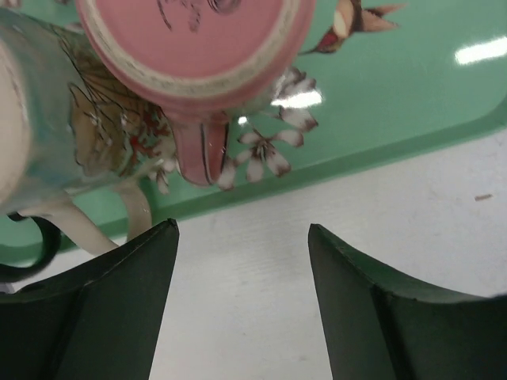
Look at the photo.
Counting only the direction the gripper points, the green tray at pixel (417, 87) is ahead of the jaw tips by 4.5 inches.
The side of the gripper that the green tray is on is the right.
Taken left-right from the claw, the pink patterned mug is located 0.4 inches left.
